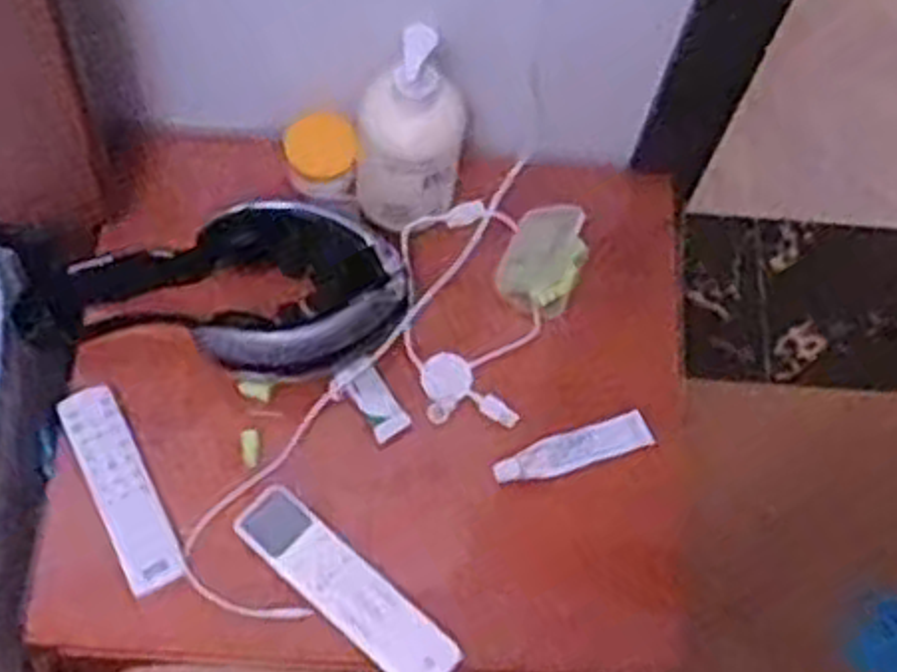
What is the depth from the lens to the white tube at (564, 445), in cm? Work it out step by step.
Edge pixels: (494, 477), (649, 426)
Actual size parallel to the image plane ≈ 12.1 cm
Size in the image = sqrt((649 - 494)^2 + (477 - 426)^2) = 163 px
Focal length ≈ 1200 px
Depth = focal length * actual size / size in the image = 1200 * 12.1 / 163 = 89.1 cm
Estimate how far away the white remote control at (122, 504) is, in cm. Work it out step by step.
Edge pixels: (79, 390), (164, 589)
Actual size parallel to the image plane ≈ 15.3 cm
Size in the image = sqrt((164 - 79)^2 + (589 - 390)^2) = 216 px
Depth = focal length * actual size / size in the image = 1200 * 15.3 / 216 = 85.0 cm
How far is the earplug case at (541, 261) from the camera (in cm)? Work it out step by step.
Edge pixels: (570, 204), (524, 311)
Actual size parallel to the image plane ≈ 9.0 cm
Size in the image = sqrt((570 - 524)^2 + (311 - 204)^2) = 116 px
Depth = focal length * actual size / size in the image = 1200 * 9.0 / 116 = 93.1 cm
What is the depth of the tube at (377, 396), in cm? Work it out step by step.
Edge pixels: (348, 365), (395, 439)
Actual size parallel to the image plane ≈ 6.5 cm
Size in the image = sqrt((395 - 348)^2 + (439 - 365)^2) = 88 px
Depth = focal length * actual size / size in the image = 1200 * 6.5 / 88 = 88.6 cm
